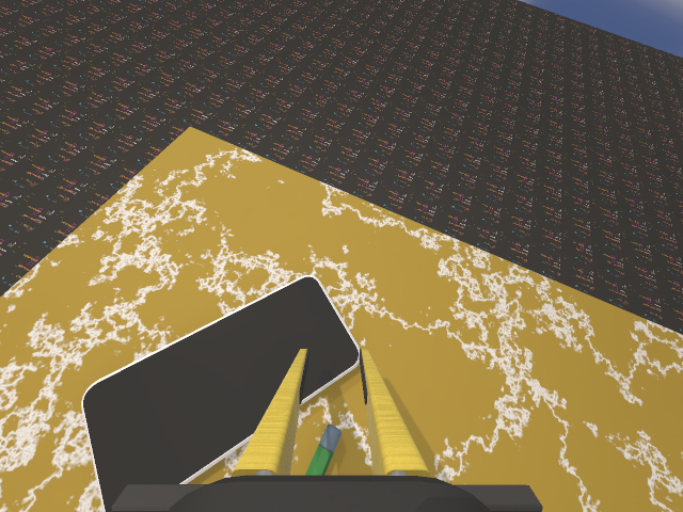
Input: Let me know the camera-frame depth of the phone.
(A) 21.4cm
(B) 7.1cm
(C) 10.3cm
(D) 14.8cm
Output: (D) 14.8cm
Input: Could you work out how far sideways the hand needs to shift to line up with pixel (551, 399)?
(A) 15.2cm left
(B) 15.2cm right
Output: (B) 15.2cm right
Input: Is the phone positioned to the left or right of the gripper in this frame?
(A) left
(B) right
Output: (A) left
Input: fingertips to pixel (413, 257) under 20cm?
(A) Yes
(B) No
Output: (A) Yes
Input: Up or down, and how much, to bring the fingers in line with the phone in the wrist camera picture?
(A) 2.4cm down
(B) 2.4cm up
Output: (A) 2.4cm down
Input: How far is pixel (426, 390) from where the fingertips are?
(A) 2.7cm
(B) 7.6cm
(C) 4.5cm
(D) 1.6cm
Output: (B) 7.6cm
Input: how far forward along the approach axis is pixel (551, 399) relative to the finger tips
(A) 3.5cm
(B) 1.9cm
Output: (B) 1.9cm
